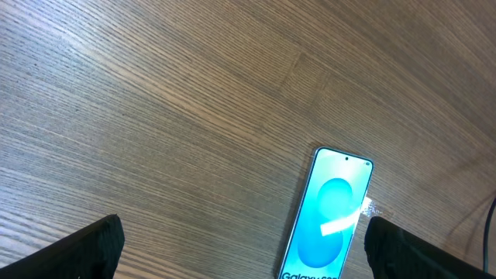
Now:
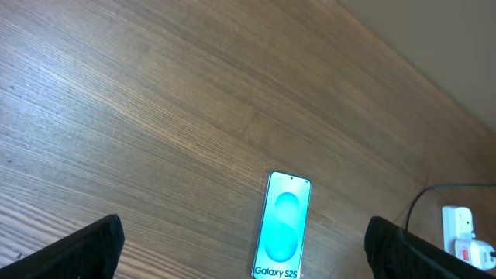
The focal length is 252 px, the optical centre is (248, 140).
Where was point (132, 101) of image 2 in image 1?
[100, 32]
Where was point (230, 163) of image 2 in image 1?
[257, 135]
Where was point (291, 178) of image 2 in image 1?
[346, 158]
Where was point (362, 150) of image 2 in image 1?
[453, 117]
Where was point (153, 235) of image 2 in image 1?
[144, 234]
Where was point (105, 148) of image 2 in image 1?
[62, 110]
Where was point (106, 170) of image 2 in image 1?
[69, 144]
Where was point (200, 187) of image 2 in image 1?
[211, 169]
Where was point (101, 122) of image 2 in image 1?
[52, 68]
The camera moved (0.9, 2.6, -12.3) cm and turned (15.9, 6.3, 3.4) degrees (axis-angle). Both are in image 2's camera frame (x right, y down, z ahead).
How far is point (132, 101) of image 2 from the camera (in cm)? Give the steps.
Same point in image 1: (100, 32)
Lens distortion: small
Corrected for the turn = (100, 32) rotated by (-15.9, -6.3, -3.4) degrees = (69, 112)
Disparity in x = 69 - 132 = -63 px
Pixels from centre = 69 - 248 = -179 px
Depth = (focal length · move right - pixels from centre · move ahead) / disparity = (252 · 0.9 - (-179) · (-12.3)) / (-63) = (226.8 - 2201.7) / (-63) = -1974.9 / (-63) = 31.3 cm
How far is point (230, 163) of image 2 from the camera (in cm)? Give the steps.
Same point in image 1: (257, 135)
Lens distortion: small
Corrected for the turn = (257, 135) rotated by (-15.9, -6.3, -3.4) degrees = (231, 207)
Disparity in y = 207 - 163 = 44 px
Pixels from centre = 207 - 140 = 67 px
Depth = (focal length · move down - pixels from centre · move ahead) / disparity = (252 · 2.6 - 67 · (-12.3)) / 44 = (655.2 - (-824.1)) / 44 = 1479.3 / 44 = 33.6 cm
